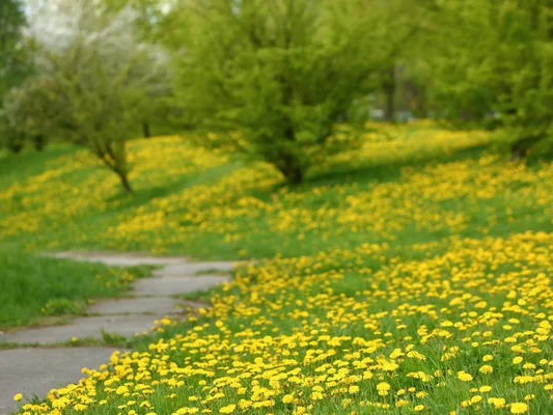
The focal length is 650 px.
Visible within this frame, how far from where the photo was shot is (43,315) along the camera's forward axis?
8797 millimetres

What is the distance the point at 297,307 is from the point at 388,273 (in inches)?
89.2

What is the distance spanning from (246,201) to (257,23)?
554 centimetres

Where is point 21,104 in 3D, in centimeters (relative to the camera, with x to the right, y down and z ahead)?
(-1256, -508, 3200)

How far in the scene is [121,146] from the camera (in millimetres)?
25163

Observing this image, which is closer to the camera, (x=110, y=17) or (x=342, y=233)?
(x=342, y=233)

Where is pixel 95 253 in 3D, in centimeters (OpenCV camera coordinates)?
(-483, 123, 1741)

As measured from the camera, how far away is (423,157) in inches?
899

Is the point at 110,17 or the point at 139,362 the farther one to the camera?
the point at 110,17

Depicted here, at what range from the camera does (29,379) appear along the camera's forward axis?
225 inches

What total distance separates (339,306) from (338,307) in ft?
0.82

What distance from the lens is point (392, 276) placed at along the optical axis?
370 inches

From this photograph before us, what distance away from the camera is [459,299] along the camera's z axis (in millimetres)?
6465

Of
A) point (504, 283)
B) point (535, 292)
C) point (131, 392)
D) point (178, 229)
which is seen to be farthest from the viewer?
point (178, 229)

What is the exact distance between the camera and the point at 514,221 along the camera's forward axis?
1363 cm

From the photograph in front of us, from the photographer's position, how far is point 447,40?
74.7 ft

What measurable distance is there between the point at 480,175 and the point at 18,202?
19441mm

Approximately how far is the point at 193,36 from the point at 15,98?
1528 centimetres

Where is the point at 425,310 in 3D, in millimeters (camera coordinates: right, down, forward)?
(1393, 963, 6123)

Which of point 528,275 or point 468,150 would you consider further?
point 468,150

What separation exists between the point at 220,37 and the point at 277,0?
208 cm

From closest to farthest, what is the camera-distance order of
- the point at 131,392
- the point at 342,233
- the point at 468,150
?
the point at 131,392 < the point at 342,233 < the point at 468,150

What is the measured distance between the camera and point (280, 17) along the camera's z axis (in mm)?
20035
